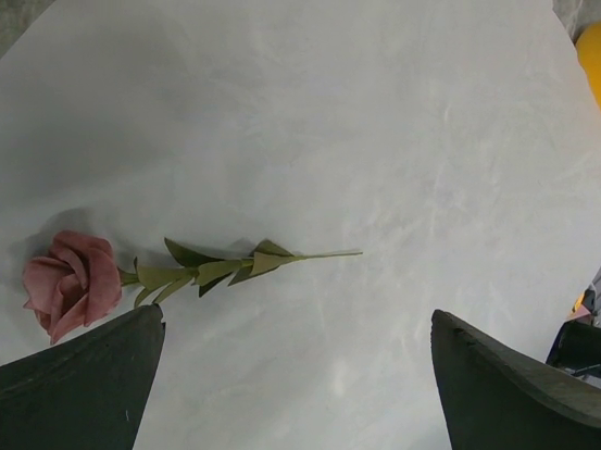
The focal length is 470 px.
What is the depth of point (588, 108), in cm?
47.2
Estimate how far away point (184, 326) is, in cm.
27.9
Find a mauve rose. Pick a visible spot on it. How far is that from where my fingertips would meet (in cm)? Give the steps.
Where the fingertips would meet: pixel (294, 318), depth ≈ 14.9 cm
Mauve rose: pixel (73, 288), depth ≈ 20.5 cm
Ahead = object depth − fingertip depth = 20.5 − 14.9 = 5.6 cm
Right of the fingertips ≈ -10.0 cm
Down from the fingertips ≈ -0.7 cm
Distance = √(ahead² + right² + down²) = √(5.6² + (-10.0)² + (-0.7)²) = 11.5 cm
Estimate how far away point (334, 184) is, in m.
0.331
